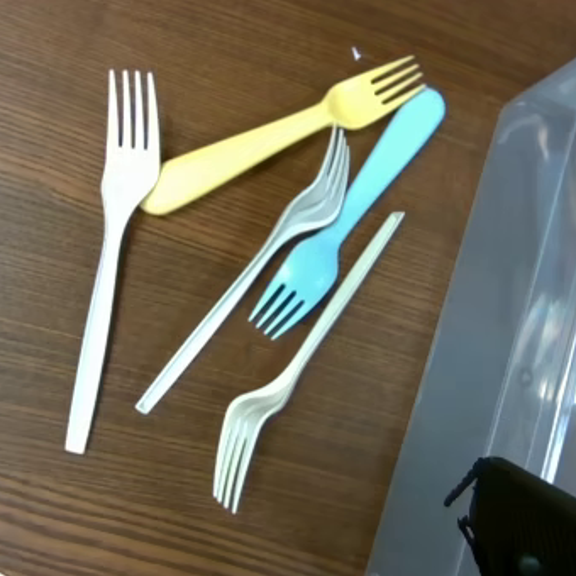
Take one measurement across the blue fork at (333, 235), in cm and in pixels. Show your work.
Physical span: about 15.5 cm
Edges: (268, 334), (431, 90)
Span in the image = sqrt((431 - 268)^2 + (334 - 90)^2) = 293 px
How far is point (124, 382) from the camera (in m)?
0.249
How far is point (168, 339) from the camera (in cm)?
25.5
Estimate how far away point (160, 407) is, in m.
0.251
